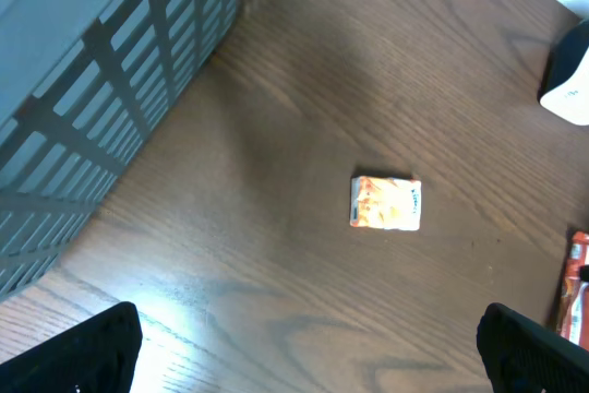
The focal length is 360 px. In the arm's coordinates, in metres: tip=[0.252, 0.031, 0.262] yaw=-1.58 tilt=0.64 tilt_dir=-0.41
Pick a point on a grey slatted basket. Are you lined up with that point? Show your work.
Grey slatted basket: pixel (47, 167)
Spot straight below the gripper: (231, 264)
Error right in the image ≈ -0.105 m
Error up in the image ≈ 0.059 m
Image right, in the arm's axes = (cos(yaw), sin(yaw)) = (cos(-1.58), sin(-1.58)) = (-0.009, -1.000)
Image up, in the arm's axes = (-sin(yaw), cos(yaw)) = (1.000, -0.009)
Move = error right × image right + error up × image up = -0.105 × (-0.009, -1.000) + 0.059 × (1.000, -0.009) = (0.060, 0.104) m
New position = tip + move = (0.252, 0.031) + (0.060, 0.104) = (0.312, 0.135) m
Distance to move = √(0.060² + 0.104²) = 0.120 m
Lined up (within 0.02 m)? 0.120 ≥ 0.02, so no
